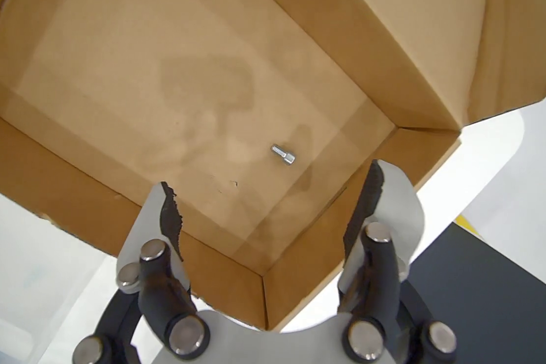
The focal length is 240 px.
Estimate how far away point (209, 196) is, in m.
0.216
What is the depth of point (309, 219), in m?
0.235
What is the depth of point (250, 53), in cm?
18.3
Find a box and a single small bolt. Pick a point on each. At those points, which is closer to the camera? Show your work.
Box: pixel (125, 49), depth ≈ 17.2 cm
Single small bolt: pixel (284, 154), depth ≈ 20.8 cm
Compare the depths: 17.2 < 20.8
Closer to the camera: box
